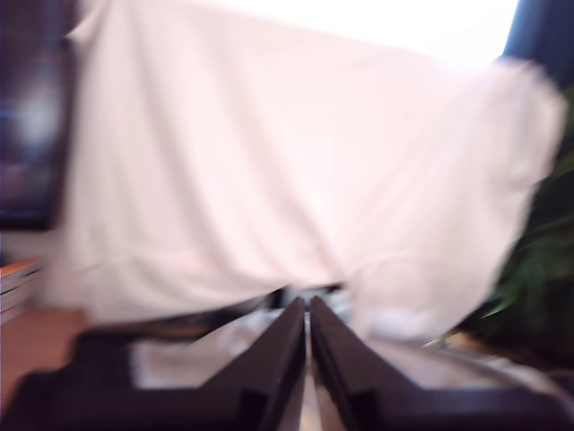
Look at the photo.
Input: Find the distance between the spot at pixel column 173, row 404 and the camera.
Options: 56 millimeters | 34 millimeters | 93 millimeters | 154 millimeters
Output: 56 millimeters
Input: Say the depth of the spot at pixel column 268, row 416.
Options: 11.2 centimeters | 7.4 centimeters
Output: 7.4 centimeters
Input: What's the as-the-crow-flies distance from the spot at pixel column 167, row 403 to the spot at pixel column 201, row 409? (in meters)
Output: 0.005 meters
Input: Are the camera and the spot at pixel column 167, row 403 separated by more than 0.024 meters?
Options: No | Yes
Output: Yes
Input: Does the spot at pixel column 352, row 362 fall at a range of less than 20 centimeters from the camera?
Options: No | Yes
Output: Yes
